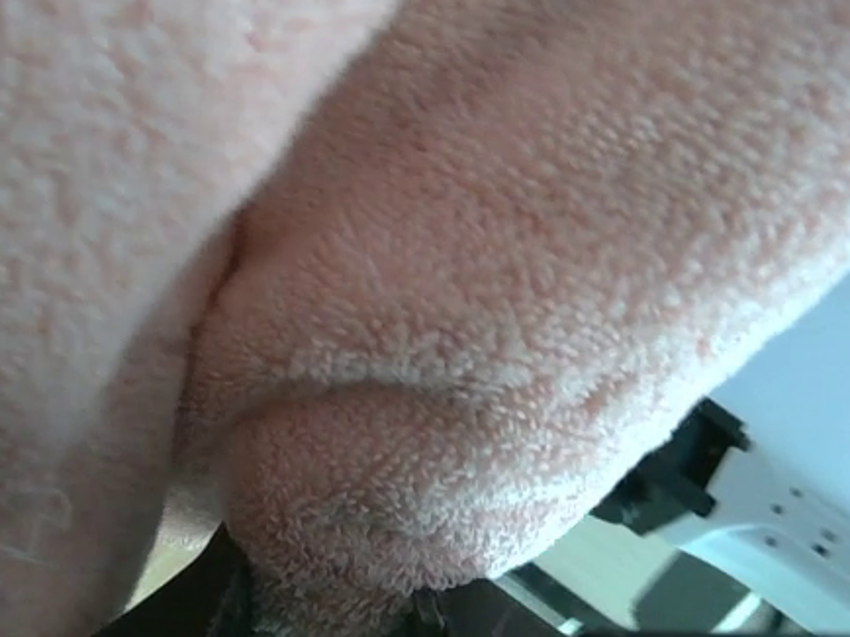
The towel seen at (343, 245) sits 0.072 meters from the gripper's fingertips.
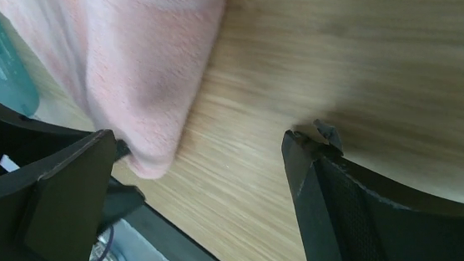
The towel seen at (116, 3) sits 0.067 meters from the gripper's fingertips.
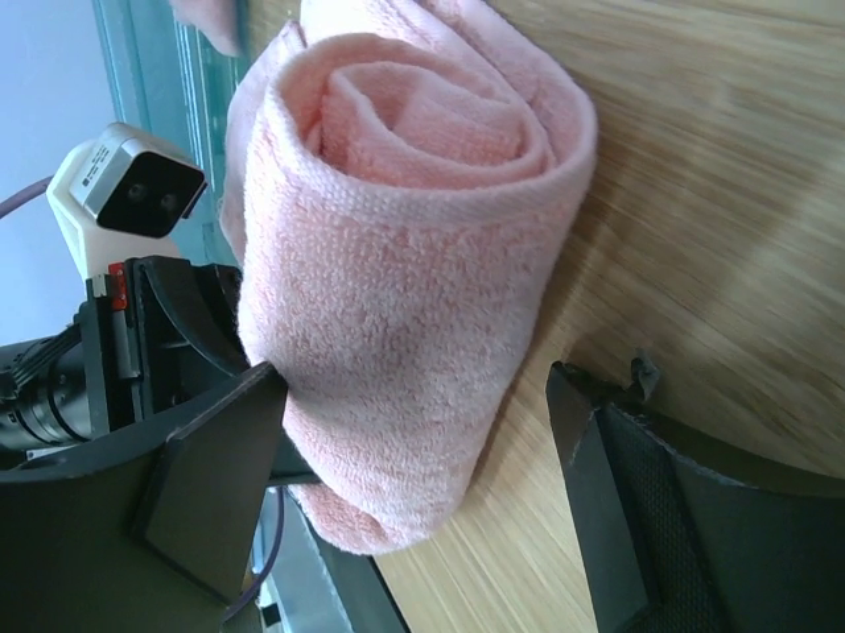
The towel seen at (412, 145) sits 0.066 meters from the gripper's fingertips.
